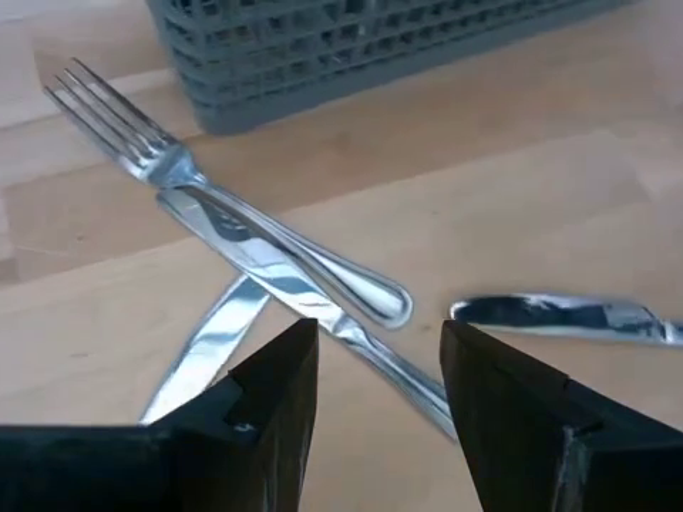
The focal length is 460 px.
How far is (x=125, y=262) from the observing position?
0.674 ft

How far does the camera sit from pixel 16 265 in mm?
197

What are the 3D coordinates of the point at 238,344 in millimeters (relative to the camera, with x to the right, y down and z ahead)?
(-46, 39, 202)

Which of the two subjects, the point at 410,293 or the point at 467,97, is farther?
the point at 467,97

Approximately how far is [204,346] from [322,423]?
61mm

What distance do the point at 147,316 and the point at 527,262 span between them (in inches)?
7.30

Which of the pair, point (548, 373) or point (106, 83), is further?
point (106, 83)

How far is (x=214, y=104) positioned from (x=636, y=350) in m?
0.236

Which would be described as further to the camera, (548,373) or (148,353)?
(148,353)

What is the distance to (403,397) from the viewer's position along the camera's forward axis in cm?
20.8

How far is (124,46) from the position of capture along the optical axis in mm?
239

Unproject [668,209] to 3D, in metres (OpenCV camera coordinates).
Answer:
(0.181, -0.026, 0.261)

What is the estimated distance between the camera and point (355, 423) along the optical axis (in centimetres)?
20.1

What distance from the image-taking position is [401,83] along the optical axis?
0.844 feet

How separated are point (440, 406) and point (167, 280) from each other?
0.135 m

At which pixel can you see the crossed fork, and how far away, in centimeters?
(219,202), 21.8 centimeters

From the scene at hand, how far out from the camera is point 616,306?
0.778ft

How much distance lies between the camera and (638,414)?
0.063 m
